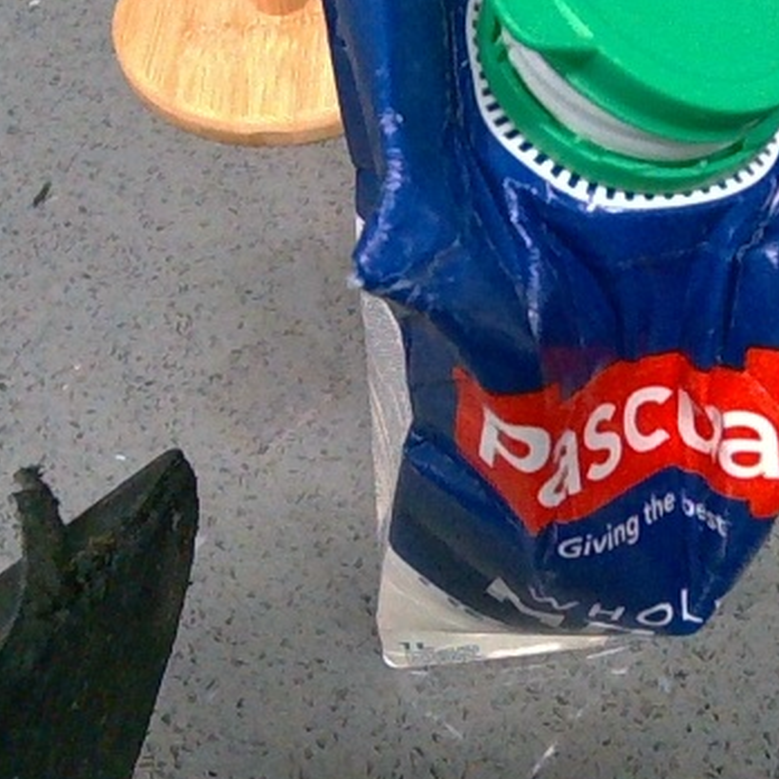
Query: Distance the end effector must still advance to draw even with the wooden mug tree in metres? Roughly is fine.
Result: about 0.27 m
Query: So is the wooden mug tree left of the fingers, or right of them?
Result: left
